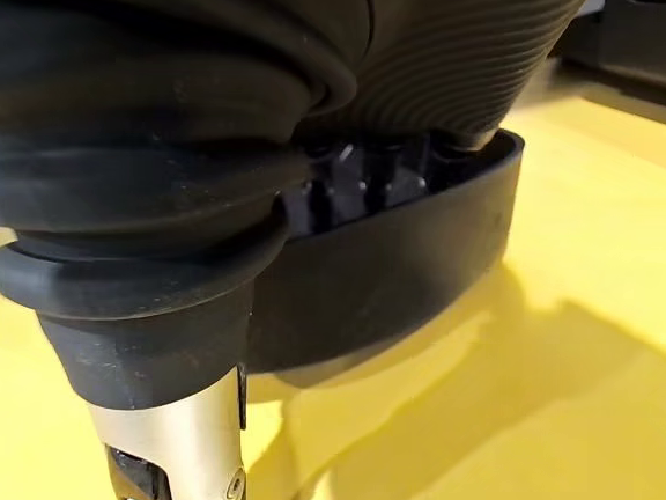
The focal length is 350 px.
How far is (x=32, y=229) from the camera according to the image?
0.049 m

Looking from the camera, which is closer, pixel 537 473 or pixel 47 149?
pixel 47 149

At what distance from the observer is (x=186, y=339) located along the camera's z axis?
0.060m

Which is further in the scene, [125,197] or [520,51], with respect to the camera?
[520,51]

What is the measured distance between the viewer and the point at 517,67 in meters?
0.071

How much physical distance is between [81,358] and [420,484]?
7.9 cm

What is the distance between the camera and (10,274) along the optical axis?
53 millimetres

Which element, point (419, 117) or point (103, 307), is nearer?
point (103, 307)

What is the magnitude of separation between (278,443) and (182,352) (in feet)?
0.188

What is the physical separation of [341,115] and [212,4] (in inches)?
1.71

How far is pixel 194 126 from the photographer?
1.98 inches

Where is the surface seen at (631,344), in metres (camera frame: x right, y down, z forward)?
(0.083, 0.026, 0.097)

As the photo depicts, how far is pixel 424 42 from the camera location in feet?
0.220

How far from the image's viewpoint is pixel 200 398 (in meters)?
0.065

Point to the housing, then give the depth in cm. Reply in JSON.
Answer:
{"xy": [407, 276], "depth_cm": 10.7}

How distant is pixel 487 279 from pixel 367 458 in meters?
0.077

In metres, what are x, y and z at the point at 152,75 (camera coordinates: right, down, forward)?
(-0.023, -0.022, 0.045)

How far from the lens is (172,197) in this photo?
4.9 cm
